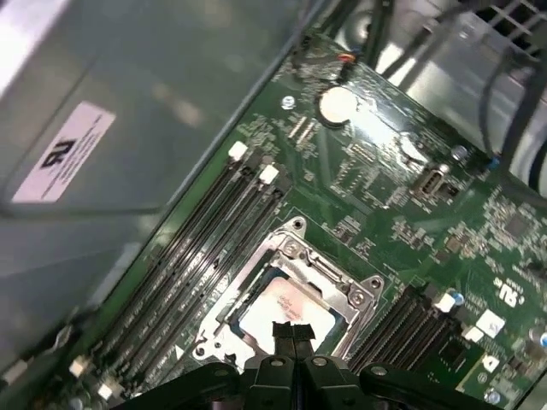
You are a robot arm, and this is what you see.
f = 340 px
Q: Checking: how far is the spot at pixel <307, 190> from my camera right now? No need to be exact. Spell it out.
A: twenty centimetres
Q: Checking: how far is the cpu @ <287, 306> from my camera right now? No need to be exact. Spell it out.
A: nineteen centimetres
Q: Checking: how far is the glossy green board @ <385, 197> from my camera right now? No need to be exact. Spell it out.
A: nineteen centimetres
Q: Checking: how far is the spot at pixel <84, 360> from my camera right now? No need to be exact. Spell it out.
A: nineteen centimetres
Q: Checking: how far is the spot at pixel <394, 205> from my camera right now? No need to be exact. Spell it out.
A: nineteen centimetres
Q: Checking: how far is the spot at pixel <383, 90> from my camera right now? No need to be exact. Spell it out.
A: nineteen centimetres
